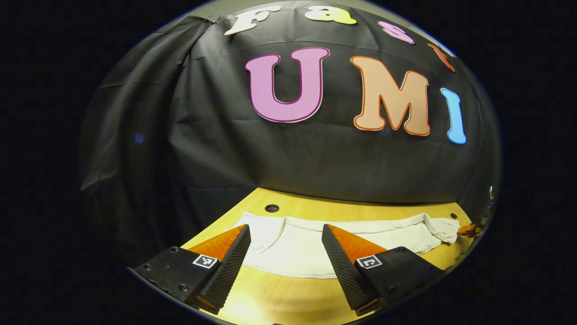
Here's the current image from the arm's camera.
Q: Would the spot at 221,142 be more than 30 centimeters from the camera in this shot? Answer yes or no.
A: Yes
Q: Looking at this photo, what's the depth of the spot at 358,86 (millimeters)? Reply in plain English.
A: In camera coordinates, the spot at 358,86 has a depth of 331 millimeters.
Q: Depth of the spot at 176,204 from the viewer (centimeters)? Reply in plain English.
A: The spot at 176,204 is at a depth of 58.5 centimeters.
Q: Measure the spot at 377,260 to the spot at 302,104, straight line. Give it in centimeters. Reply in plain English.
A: Straight-line distance, the spot at 377,260 to the spot at 302,104: 45.3 centimeters.
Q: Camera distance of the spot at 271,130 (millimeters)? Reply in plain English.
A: Measured from the camera, the spot at 271,130 is 488 millimeters away.
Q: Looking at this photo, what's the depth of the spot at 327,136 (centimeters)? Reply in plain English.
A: From the viewpoint of this photo, the spot at 327,136 is 43.4 centimeters away.
